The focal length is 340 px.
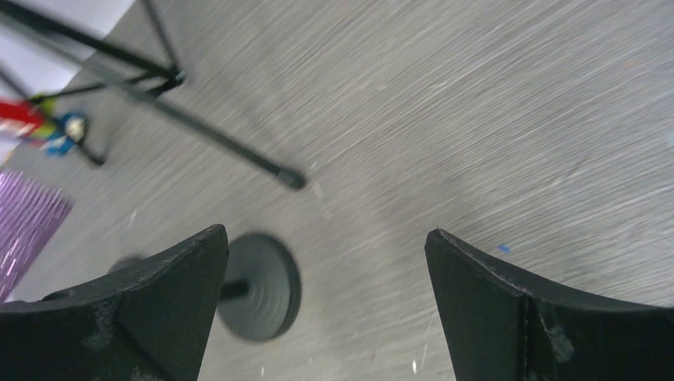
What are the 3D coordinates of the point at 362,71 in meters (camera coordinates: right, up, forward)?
(0.026, 0.113, 0.313)

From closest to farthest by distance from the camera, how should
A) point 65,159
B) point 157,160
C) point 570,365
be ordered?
point 570,365
point 157,160
point 65,159

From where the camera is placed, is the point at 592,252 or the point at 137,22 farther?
the point at 137,22

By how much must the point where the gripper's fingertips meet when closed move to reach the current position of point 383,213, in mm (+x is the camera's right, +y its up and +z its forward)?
(45, 2, 139)

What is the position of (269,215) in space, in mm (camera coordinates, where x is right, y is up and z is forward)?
(-65, -21, 351)

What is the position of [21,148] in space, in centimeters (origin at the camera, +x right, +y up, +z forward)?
(-65.4, 9.7, 71.2)

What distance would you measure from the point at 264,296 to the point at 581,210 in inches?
10.30

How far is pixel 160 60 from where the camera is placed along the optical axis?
0.480m

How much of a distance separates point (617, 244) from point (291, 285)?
0.801 feet

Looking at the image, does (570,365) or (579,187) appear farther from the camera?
(579,187)

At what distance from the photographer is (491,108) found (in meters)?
0.253

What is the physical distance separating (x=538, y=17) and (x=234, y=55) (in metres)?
0.309

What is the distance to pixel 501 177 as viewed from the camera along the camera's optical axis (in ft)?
0.804

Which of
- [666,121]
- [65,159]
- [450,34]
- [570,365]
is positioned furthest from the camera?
[65,159]

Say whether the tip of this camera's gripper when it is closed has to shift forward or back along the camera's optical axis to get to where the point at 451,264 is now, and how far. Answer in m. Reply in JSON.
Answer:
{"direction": "back", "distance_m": 0.030}

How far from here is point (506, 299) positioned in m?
0.082

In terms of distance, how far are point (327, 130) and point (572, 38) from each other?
0.199 metres

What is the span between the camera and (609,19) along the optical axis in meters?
0.222

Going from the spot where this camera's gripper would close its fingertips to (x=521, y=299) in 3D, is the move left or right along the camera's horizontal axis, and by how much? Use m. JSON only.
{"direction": "right", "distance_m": 0.045}

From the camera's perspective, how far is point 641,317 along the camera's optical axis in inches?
1.84

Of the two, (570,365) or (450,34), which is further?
(450,34)

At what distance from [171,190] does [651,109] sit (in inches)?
18.35

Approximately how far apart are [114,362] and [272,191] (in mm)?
284

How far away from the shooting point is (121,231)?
48.9 centimetres

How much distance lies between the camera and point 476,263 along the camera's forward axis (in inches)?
3.96

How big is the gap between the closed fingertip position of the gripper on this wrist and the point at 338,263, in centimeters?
16.2

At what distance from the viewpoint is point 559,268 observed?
0.223 metres
